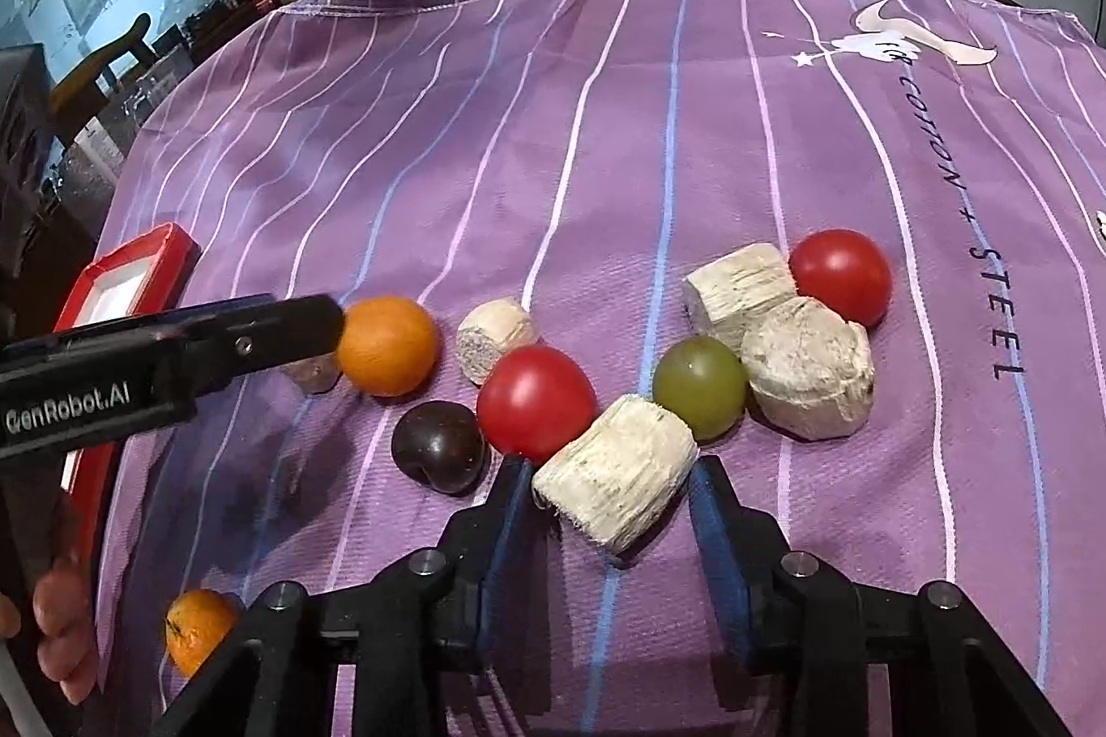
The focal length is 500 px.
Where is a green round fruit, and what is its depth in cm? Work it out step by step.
Position in the image: (702, 385)
Edge pixels: (666, 351), (738, 417)
Span in the image = sqrt((738 - 666)^2 + (417 - 351)^2) = 98 px
Physical span: about 2.5 cm
Depth = focal length * physical span / span in the image = 500 * 2.5 / 98 = 12.8 cm
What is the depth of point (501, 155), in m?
0.211
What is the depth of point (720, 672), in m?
0.099
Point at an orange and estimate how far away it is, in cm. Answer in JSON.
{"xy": [387, 347], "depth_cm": 14.5}
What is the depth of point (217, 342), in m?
0.096
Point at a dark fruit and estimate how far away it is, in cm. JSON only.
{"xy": [437, 446], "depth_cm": 12.6}
